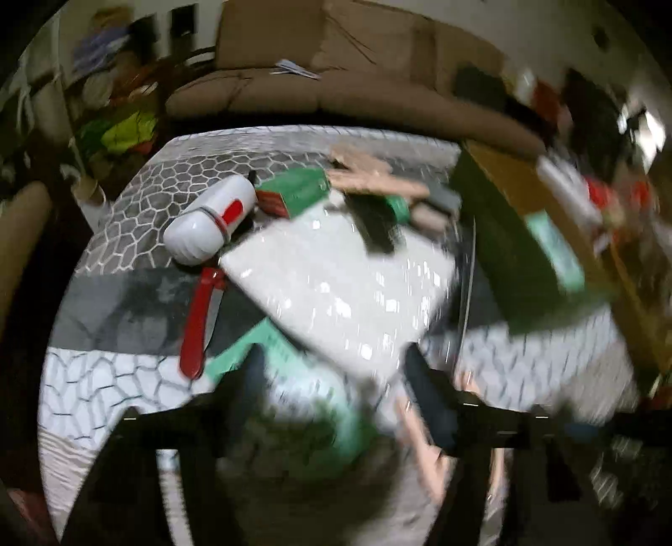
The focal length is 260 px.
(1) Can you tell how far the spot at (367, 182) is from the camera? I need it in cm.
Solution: 24.9cm
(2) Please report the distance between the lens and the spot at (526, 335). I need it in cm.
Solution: 22.5cm
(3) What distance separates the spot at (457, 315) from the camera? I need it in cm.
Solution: 23.2cm
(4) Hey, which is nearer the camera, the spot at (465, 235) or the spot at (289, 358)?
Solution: the spot at (289, 358)
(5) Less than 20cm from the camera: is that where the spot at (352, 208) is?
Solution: no
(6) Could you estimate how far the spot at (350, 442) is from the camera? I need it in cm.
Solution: 15.9cm
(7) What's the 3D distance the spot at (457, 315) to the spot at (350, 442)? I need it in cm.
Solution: 15.4cm
